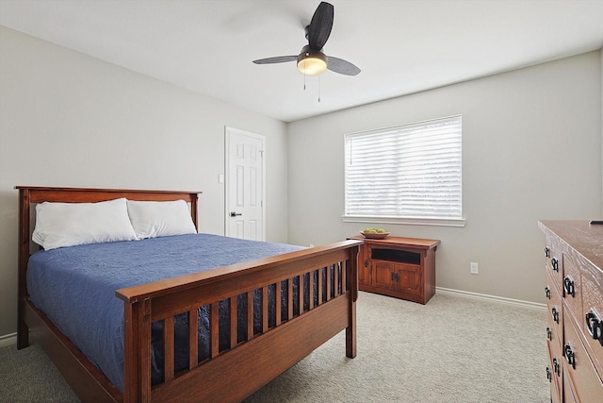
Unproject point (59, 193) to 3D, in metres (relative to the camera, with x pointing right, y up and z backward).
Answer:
(-2.04, 0.07, -2.47)

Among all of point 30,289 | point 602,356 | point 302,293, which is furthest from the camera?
point 30,289

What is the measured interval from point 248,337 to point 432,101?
3.42 m

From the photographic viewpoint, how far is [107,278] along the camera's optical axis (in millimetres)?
1295

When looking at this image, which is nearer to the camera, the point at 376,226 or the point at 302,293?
the point at 302,293

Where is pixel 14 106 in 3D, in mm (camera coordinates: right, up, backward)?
(-2304, 764, -2346)

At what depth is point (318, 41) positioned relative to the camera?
6.82 feet

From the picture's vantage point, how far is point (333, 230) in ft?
14.7

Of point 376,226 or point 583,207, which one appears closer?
point 583,207

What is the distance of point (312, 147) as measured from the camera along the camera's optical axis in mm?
4691

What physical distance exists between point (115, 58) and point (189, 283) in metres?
2.81

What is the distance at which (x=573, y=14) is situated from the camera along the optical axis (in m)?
2.13

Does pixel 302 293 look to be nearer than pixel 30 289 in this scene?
Yes

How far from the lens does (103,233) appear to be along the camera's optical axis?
236 cm

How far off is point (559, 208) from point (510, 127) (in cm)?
91

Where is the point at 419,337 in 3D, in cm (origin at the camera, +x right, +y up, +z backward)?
(95, -109, -235)

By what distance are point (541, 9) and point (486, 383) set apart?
2550mm

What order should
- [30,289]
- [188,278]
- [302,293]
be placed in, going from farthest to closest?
[30,289], [302,293], [188,278]

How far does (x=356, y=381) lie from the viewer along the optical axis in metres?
1.78

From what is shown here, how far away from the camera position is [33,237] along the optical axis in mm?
2205

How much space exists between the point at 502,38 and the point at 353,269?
7.52 feet

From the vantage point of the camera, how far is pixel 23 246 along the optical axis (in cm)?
221

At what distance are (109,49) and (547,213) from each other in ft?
14.5
